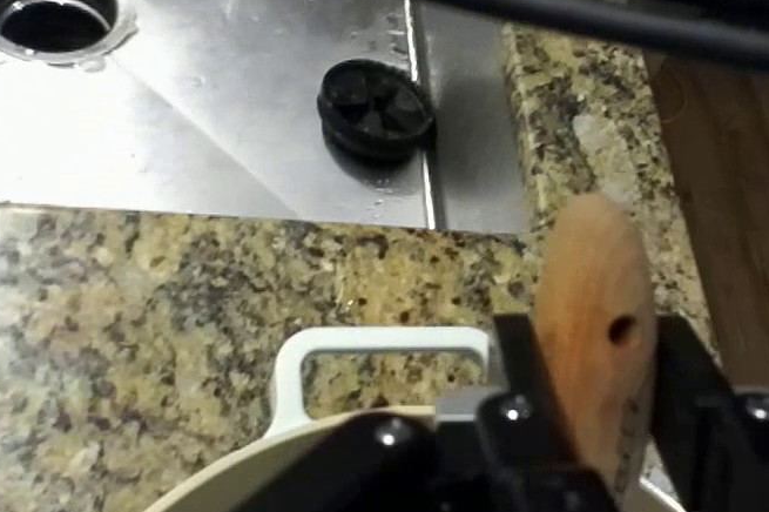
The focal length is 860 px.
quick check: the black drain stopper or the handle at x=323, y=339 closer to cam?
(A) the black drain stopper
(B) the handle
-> B
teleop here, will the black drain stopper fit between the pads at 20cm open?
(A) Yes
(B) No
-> A
